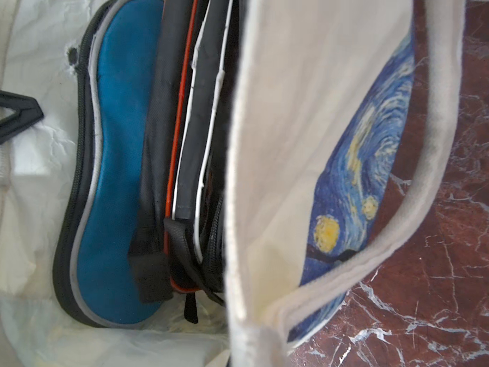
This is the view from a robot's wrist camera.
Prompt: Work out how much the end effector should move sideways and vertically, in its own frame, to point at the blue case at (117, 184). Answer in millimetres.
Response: 95 mm to the left, then 32 mm up

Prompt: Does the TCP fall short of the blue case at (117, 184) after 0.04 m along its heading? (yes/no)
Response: yes

